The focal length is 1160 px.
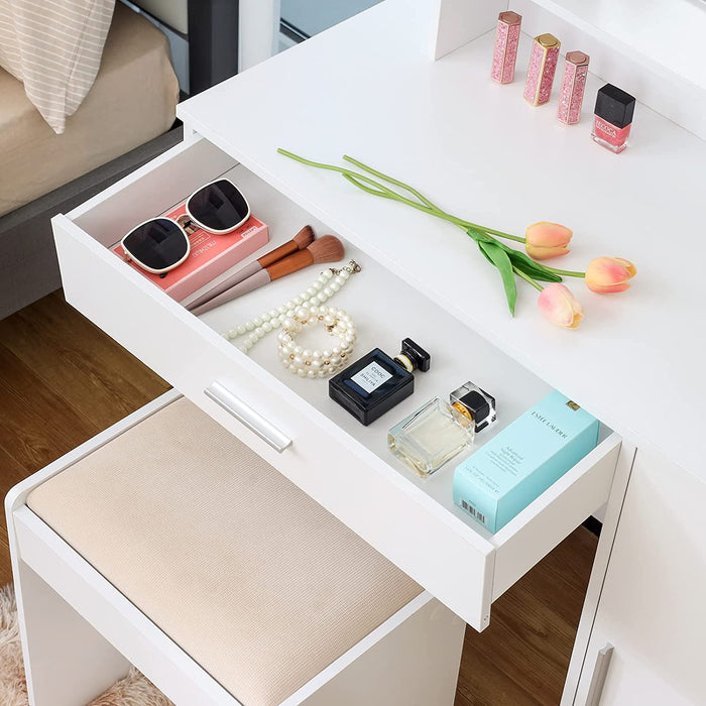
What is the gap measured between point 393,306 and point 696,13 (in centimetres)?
44

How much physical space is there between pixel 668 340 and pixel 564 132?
0.33 metres

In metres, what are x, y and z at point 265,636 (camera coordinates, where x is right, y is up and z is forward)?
(-0.09, -0.30, 1.23)

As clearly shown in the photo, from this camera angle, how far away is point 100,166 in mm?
1949

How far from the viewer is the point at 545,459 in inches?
41.7

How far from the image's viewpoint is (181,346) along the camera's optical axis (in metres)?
1.22

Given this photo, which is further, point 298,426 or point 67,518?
point 67,518

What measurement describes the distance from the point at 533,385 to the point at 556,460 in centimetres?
15

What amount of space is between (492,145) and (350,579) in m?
0.51

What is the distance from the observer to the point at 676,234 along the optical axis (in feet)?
3.93

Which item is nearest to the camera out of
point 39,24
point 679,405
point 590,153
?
point 679,405

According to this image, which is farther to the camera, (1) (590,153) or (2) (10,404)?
(2) (10,404)

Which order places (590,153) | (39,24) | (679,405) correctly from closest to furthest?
1. (679,405)
2. (590,153)
3. (39,24)

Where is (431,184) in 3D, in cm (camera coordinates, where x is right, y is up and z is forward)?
(8, 18, 125)

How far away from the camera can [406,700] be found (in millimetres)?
1388

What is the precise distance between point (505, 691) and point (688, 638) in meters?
0.58

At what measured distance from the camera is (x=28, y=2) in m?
1.71

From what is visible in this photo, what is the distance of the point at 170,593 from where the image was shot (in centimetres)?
126

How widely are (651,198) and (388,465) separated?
1.41 feet

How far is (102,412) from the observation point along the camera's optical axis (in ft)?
6.64

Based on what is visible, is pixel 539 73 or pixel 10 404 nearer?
pixel 539 73

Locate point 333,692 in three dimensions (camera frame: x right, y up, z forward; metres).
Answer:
(-0.02, -0.35, 1.21)

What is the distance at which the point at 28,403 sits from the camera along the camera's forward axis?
2.03 meters
